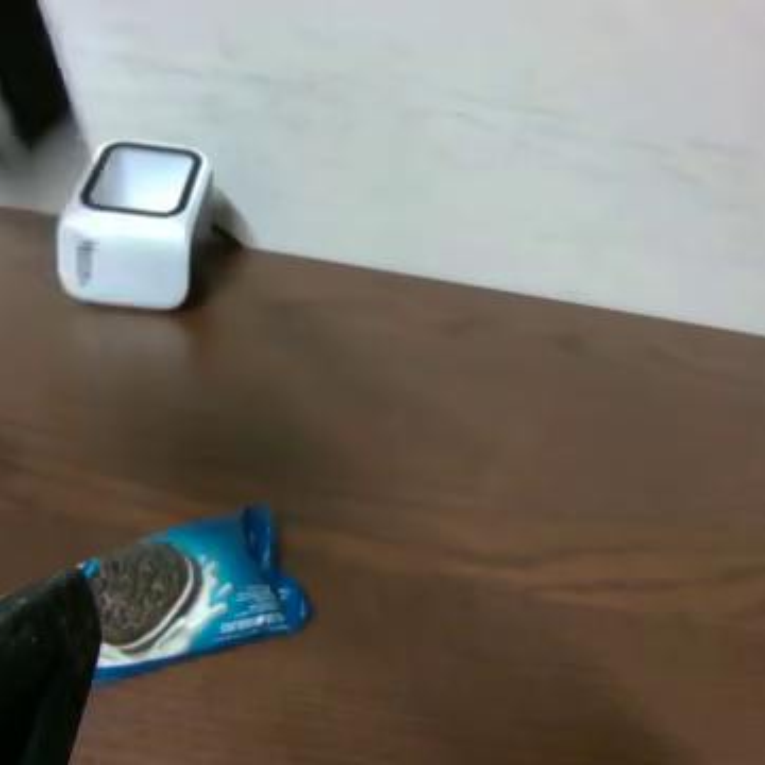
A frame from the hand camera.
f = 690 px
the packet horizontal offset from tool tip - left: 8.9 cm
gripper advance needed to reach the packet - 12.7 cm
